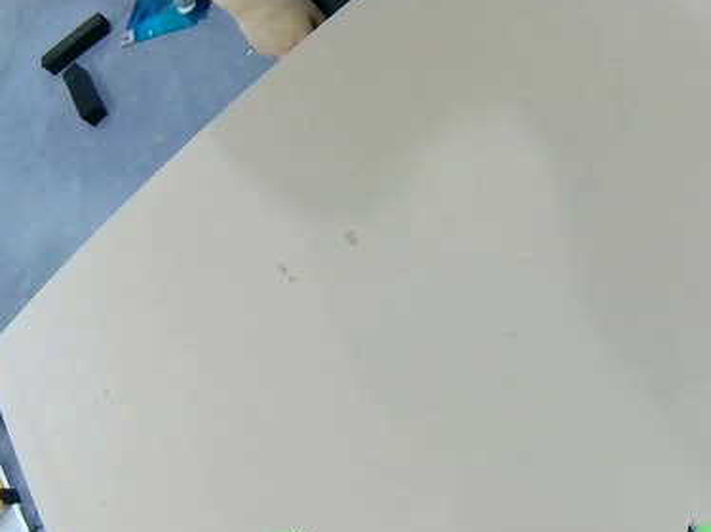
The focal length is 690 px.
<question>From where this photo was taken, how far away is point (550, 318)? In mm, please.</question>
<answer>416 mm.</answer>
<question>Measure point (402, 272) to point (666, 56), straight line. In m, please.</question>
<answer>About 0.244 m.</answer>
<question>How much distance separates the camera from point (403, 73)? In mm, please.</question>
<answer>It's 518 mm away.</answer>
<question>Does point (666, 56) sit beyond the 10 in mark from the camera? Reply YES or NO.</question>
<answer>YES</answer>
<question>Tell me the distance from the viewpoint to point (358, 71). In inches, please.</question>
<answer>Estimated at 21.1 in.</answer>
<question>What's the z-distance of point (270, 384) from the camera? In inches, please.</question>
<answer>18.9 in from the camera.</answer>
